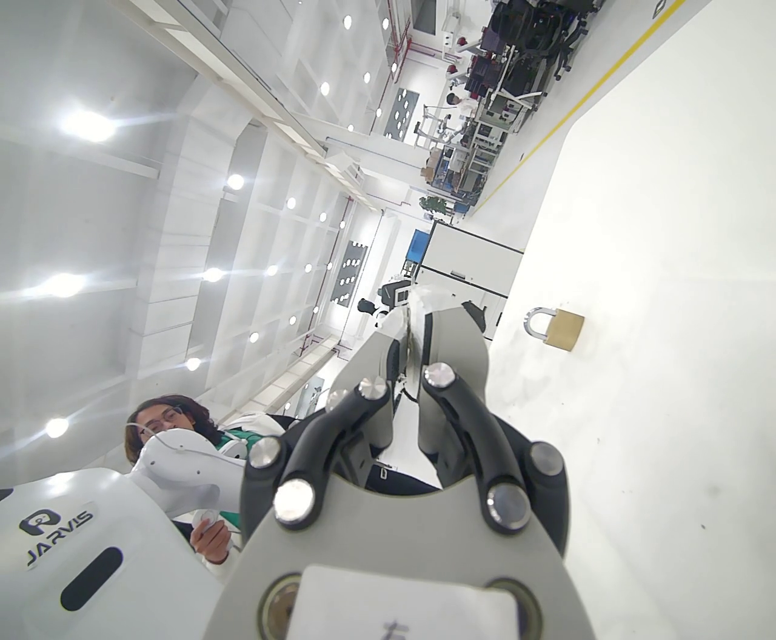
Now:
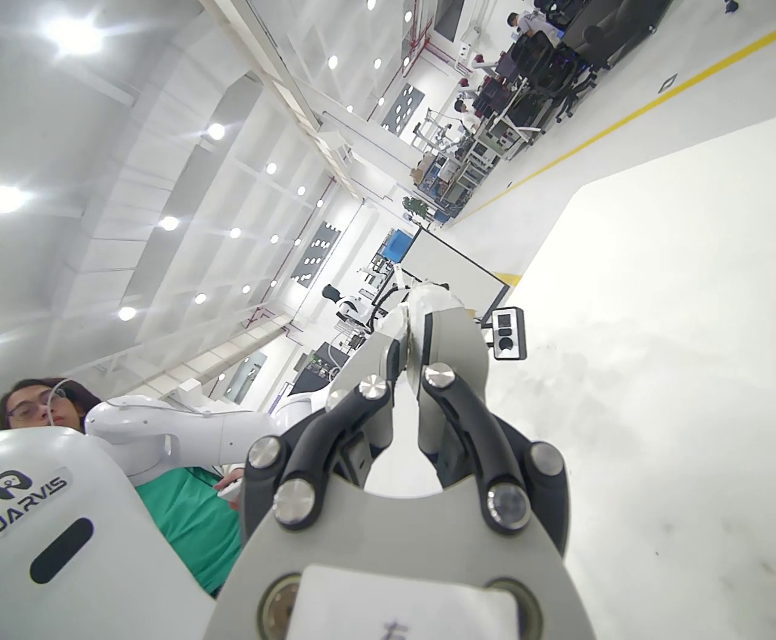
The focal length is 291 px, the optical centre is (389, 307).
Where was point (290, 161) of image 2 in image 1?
[307, 192]
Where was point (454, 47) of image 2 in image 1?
[437, 39]
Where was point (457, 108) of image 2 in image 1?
[451, 97]
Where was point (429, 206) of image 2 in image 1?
[447, 200]
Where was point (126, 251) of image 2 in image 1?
[180, 307]
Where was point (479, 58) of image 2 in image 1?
[461, 41]
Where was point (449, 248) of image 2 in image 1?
[473, 236]
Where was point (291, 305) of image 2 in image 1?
[336, 326]
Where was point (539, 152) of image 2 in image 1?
[545, 115]
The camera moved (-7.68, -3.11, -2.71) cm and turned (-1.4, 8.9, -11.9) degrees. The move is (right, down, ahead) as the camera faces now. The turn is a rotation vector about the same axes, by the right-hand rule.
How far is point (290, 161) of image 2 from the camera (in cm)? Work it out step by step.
Same point in image 1: (307, 192)
Lens distortion: small
Without the rotation = (307, 192) rotated by (1.4, -8.9, 11.9) degrees = (283, 157)
Disparity in x = 283 - 290 = -7 px, too small to triangulate
Depth by eye ~ 496.1 cm
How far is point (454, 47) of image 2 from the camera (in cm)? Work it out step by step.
Same point in image 1: (437, 39)
Lens distortion: too large to triangulate
Depth by eye ~ 602.2 cm
